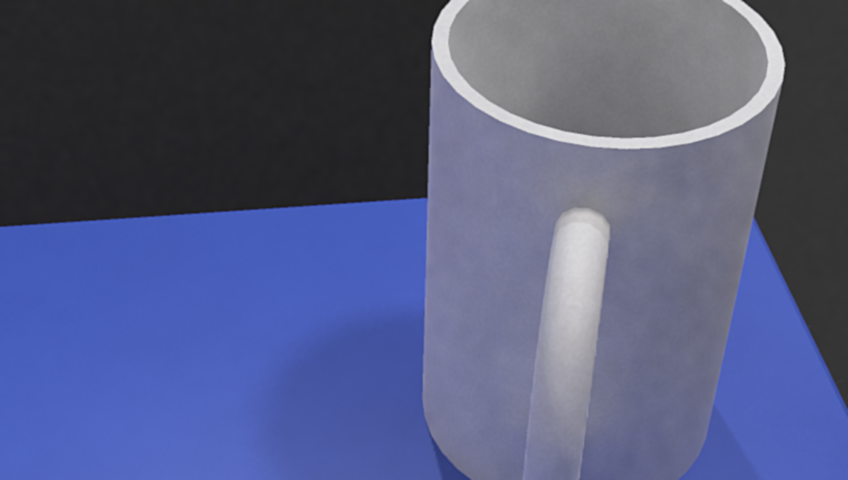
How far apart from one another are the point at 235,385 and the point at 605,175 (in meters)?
0.123

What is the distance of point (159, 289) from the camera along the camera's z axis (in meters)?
0.363

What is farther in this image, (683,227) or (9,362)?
(9,362)

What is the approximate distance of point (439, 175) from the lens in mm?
280

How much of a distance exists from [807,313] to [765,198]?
0.609 feet

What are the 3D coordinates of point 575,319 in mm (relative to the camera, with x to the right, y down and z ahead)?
(25, 13, 240)

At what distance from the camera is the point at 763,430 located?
33.0 cm

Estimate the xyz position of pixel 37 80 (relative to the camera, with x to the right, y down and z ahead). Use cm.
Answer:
(-15.7, -6.5, 58.3)

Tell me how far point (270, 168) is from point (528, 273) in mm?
368

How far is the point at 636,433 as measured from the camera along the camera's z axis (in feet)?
0.974

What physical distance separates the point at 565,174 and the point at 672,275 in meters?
0.033

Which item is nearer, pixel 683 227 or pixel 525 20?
pixel 683 227

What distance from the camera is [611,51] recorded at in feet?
1.015

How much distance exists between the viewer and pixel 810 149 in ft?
5.423

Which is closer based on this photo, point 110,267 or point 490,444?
point 490,444

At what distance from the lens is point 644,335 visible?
27.8 cm

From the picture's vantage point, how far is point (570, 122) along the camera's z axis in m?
0.322

